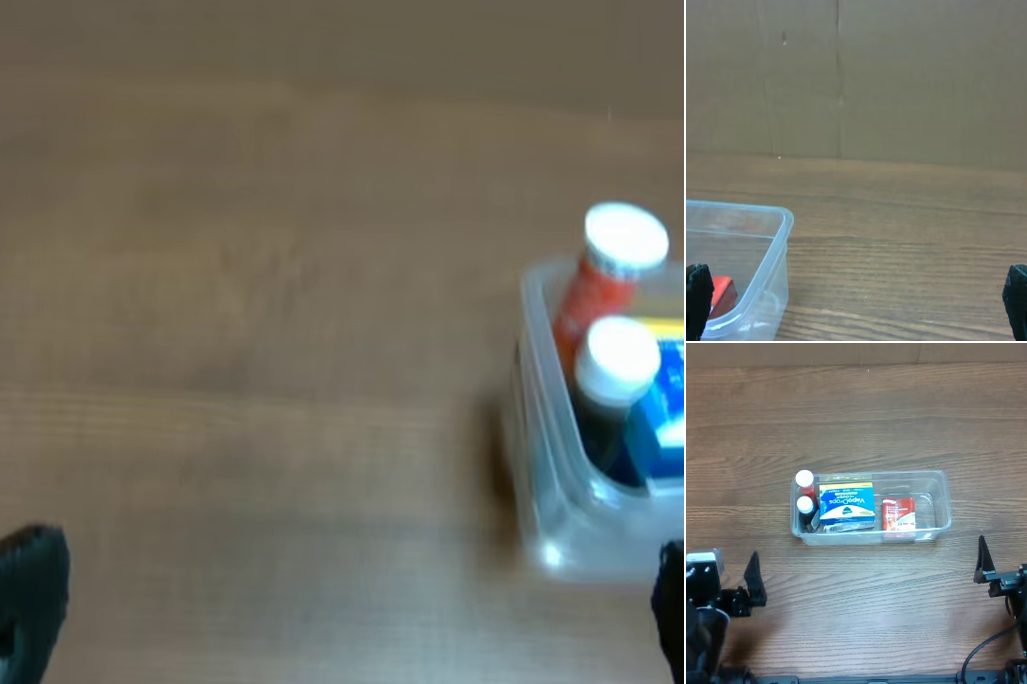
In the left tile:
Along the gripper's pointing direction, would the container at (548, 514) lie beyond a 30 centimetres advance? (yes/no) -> No
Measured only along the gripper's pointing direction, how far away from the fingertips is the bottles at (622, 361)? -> ~14.4 centimetres
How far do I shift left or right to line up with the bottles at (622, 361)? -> Right: 10.4 centimetres
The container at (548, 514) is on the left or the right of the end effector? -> Right
